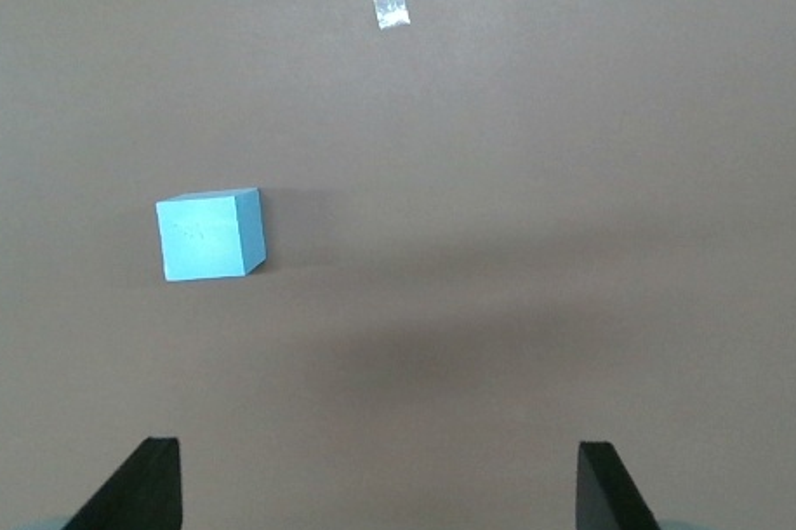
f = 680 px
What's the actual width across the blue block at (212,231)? 7.5 centimeters, roughly.
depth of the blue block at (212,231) Depth: 49.6 centimeters.
